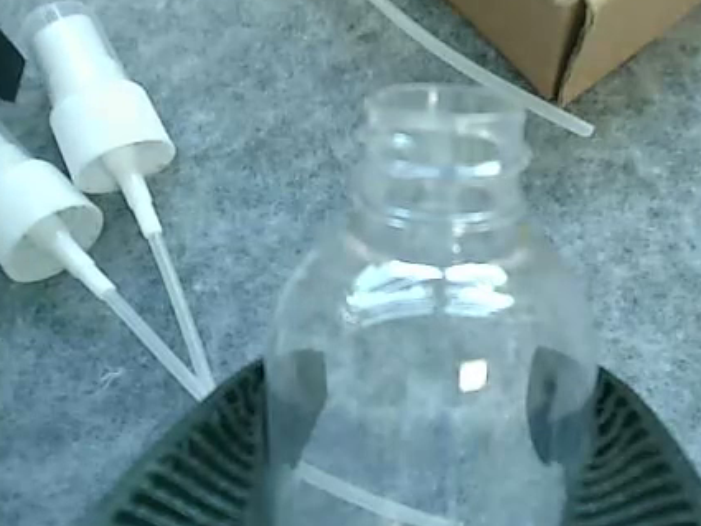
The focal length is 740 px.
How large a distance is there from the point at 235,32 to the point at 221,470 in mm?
127

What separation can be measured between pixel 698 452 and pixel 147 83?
0.503 ft

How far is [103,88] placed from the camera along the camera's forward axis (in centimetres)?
17.0

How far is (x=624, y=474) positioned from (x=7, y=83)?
0.151m

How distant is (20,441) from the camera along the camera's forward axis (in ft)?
0.550

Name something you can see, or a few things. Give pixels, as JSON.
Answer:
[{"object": "clear bottle", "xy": [431, 274]}]

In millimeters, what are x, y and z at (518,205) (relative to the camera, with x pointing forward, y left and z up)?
(164, -38, 13)

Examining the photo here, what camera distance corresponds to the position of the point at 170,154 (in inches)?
6.99

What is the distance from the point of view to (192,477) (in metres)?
0.097

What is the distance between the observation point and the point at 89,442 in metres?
0.165

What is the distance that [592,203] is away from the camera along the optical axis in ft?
0.539

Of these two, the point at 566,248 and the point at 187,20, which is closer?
the point at 566,248

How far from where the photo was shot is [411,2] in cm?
18.8

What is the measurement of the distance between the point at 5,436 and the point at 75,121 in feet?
0.227

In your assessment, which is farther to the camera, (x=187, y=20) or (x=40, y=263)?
(x=187, y=20)

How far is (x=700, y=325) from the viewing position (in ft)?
0.503

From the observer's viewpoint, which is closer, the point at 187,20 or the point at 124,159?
the point at 124,159

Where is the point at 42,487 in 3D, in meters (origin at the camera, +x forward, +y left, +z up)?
(0.164, 0.063, -0.046)
